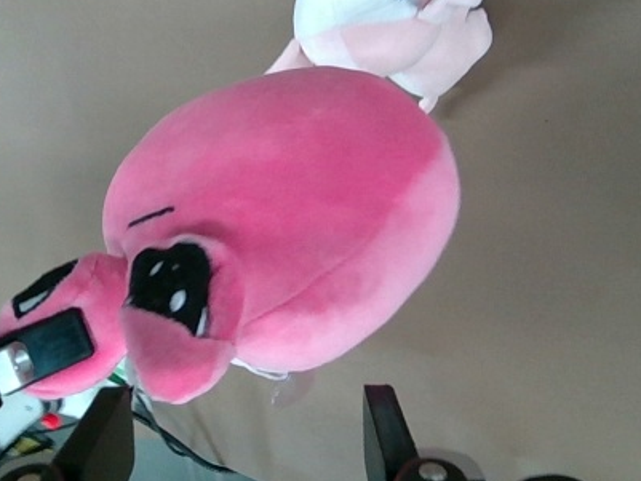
Q1. Please report the distance between the lens and the pink toy located at <299, 216>. [m]
A1. 0.241 m

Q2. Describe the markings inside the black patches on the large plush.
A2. The black patches have white spots or shapes on them.

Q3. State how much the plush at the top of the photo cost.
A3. The photo doesn't show its price, so I can't tell.

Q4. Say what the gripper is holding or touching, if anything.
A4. Nothing that can be seen

